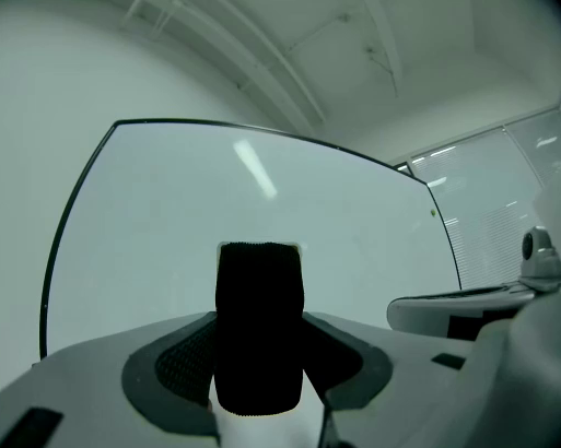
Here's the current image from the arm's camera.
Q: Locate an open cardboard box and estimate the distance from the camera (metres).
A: I can't answer that: there isn't an open cardboard box in the photo.
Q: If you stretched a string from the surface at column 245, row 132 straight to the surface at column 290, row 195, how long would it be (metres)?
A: Close to 0.198 m.
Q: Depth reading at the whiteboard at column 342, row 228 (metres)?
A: Somewhere near 0.342 m.
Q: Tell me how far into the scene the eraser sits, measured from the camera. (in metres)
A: 0.079 m.
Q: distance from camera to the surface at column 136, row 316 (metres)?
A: I'd estimate 0.153 m.
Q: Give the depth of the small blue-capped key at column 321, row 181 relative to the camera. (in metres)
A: This photo doesn't show any small blue-capped key.
